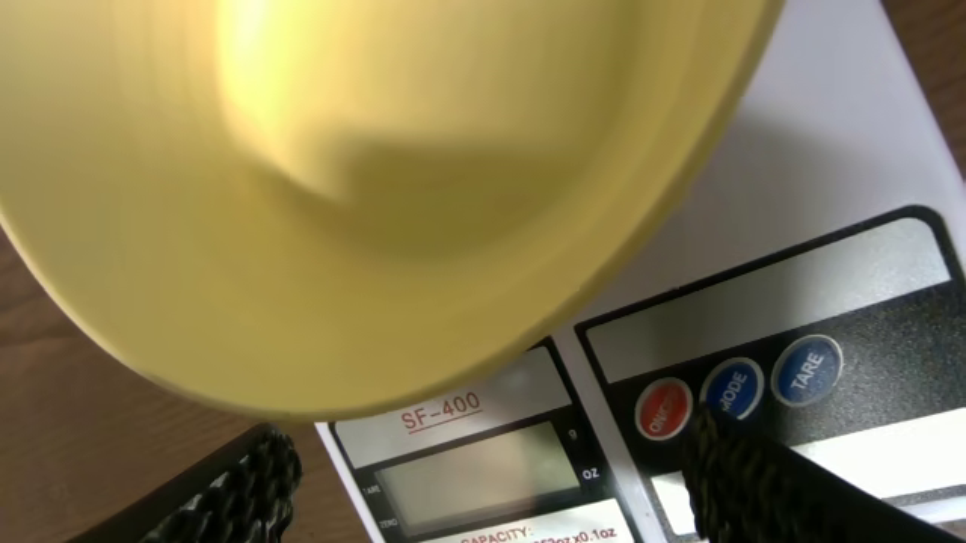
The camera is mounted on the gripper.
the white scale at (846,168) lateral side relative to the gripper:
right
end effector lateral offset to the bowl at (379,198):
0.02 metres left
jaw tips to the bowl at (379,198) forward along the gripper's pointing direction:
0.03 metres
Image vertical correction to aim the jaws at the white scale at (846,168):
up
